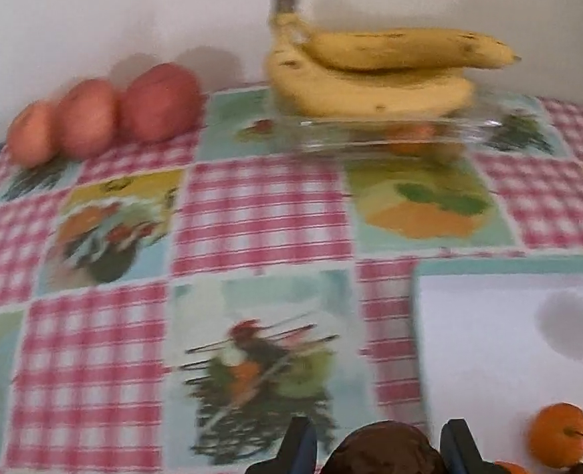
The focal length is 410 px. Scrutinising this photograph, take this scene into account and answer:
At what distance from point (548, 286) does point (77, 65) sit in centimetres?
51.7

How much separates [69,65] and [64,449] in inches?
15.92

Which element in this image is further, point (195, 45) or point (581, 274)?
point (195, 45)

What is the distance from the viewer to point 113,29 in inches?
15.07

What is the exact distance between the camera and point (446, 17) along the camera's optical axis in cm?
37.4

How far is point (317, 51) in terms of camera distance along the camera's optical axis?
30.6 cm

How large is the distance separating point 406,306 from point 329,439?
3.73 inches

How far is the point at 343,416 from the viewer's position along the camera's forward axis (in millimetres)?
204

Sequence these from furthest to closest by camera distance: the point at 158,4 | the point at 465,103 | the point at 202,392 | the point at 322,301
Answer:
the point at 158,4
the point at 465,103
the point at 322,301
the point at 202,392

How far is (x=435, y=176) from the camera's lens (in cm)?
31.9

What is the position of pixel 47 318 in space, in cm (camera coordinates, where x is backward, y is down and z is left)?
(-26.2, 4.8, 18.3)

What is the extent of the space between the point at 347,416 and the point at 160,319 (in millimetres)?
132

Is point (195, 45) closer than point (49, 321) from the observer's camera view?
No

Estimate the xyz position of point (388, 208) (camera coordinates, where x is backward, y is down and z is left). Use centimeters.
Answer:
(-29.3, -2.1, -7.0)

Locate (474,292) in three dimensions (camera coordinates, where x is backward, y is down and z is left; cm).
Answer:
(-24.1, 3.3, -11.6)

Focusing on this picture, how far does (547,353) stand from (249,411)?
0.18 m

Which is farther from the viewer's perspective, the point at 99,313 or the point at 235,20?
the point at 235,20

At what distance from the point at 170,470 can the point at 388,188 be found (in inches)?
9.67

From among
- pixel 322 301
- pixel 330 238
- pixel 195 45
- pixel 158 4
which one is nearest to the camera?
pixel 322 301

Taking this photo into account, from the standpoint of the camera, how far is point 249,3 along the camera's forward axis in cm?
37.5

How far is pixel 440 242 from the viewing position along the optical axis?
10.54 inches

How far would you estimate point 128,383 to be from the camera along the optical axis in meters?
0.23

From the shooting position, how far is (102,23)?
1.232 feet
